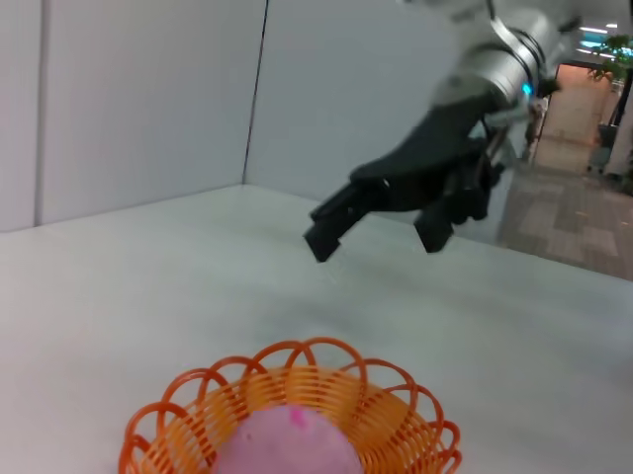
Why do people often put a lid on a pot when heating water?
A lid keeps the heat in, so the water boils sooner.
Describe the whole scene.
A robot arm with a black gripper hangs over a white table. Near the bottom is an orange woven basket with a rounded pink object inside. Pale panels stand behind the table, and an indoor area with a grey floor and a plant can be seen on the right.
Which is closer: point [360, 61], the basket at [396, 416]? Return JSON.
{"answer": "basket at [396, 416]"}
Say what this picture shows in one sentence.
A dark robot gripper is above a white table that has an orange basket holding something pink.
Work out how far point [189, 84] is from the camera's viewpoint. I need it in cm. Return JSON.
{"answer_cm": 71.2}
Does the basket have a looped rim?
Yes, it does.
